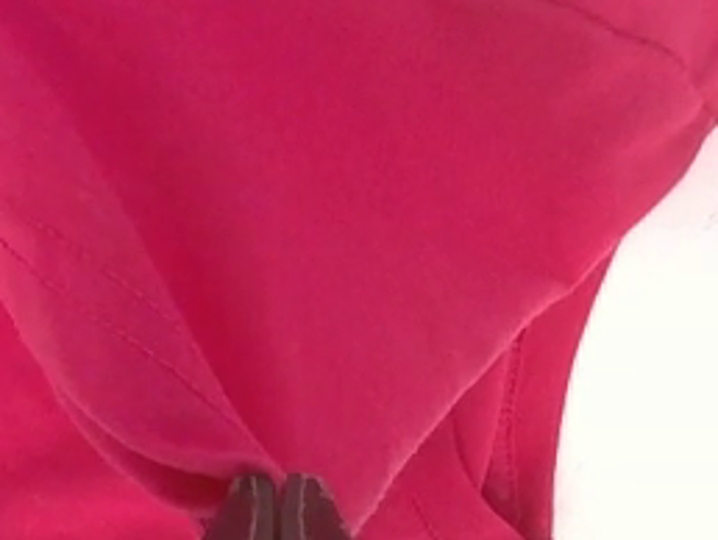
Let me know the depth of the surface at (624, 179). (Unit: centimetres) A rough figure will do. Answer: approx. 27 centimetres
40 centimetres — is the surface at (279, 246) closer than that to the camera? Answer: yep
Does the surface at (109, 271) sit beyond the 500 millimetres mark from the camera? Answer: nope
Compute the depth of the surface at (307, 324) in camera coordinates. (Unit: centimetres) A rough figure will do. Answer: approx. 26 centimetres
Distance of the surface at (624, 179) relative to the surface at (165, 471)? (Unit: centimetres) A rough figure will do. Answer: approx. 15 centimetres
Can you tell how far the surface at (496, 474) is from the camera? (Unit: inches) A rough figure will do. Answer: approx. 12 inches
